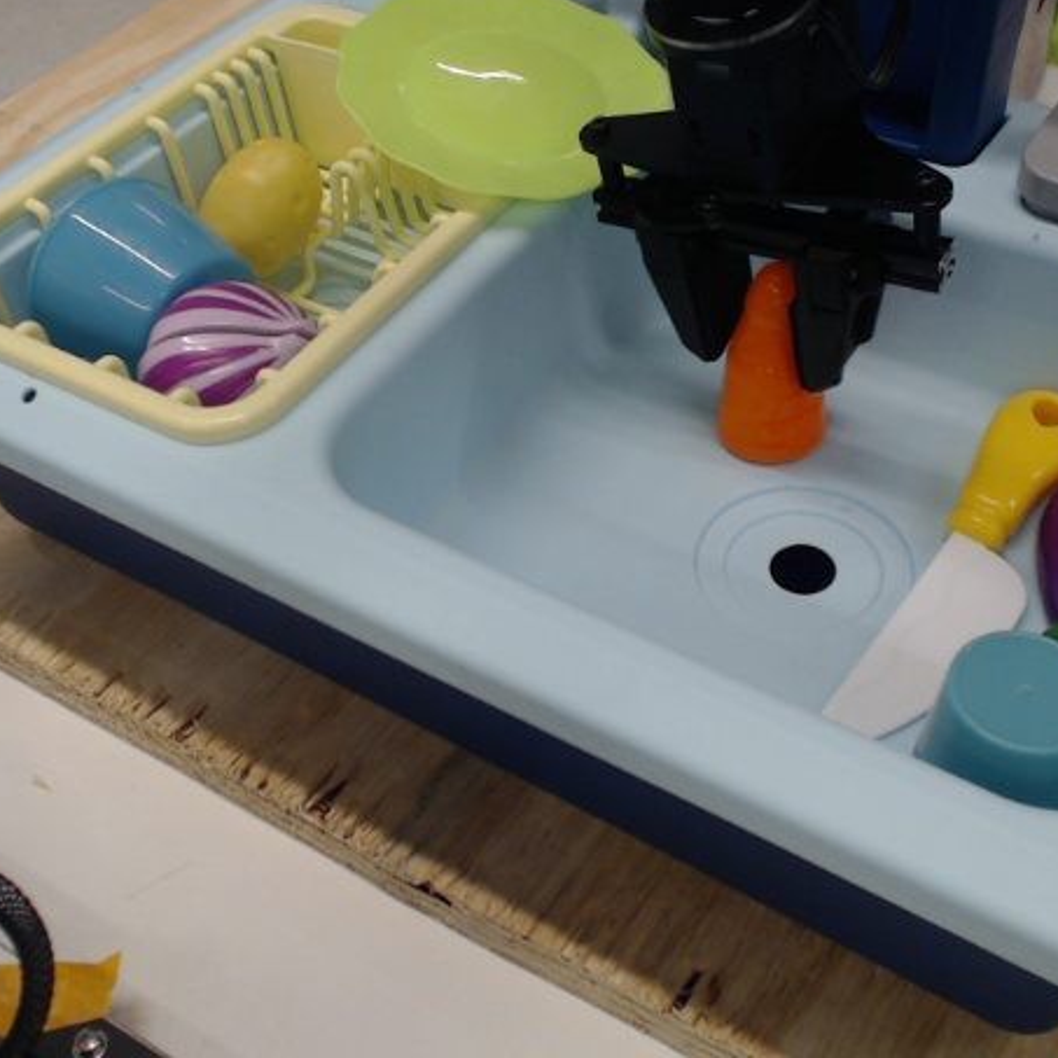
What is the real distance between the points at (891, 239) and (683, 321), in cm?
6.7
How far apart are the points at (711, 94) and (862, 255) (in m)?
0.056
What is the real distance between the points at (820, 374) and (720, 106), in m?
0.082
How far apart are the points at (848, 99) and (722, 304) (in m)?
0.069
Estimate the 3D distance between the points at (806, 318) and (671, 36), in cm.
8.5
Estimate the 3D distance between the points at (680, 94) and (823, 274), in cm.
5.6
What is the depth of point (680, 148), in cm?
36.3
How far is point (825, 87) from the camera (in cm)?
34.5
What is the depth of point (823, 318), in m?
0.362
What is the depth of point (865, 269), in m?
0.355
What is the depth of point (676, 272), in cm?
38.0
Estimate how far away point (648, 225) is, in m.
0.372
